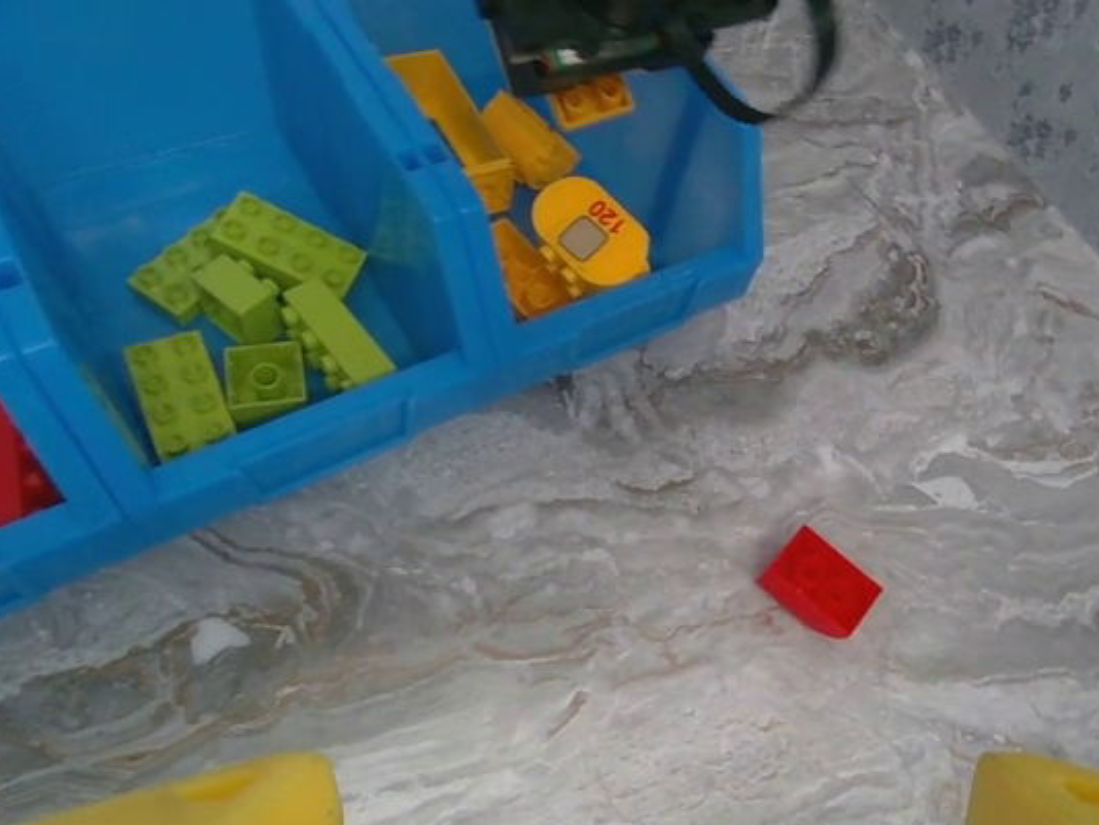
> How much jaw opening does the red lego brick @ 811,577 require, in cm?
4.7 cm
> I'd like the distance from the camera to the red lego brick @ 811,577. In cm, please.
37.2 cm
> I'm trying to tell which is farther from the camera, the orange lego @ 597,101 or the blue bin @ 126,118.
The blue bin
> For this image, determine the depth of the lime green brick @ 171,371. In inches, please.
13.8 in
